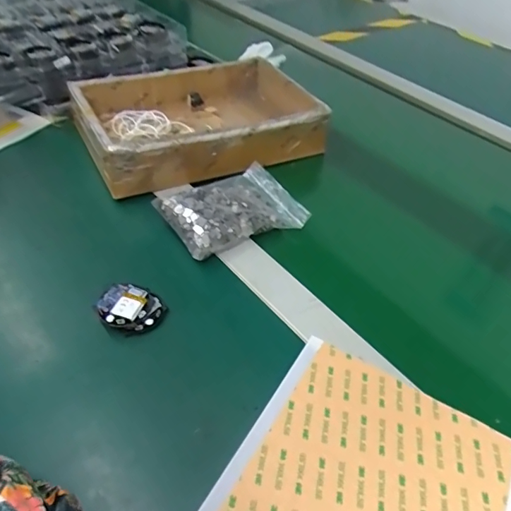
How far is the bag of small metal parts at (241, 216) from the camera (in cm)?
46.6
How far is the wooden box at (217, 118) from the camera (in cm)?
57.8
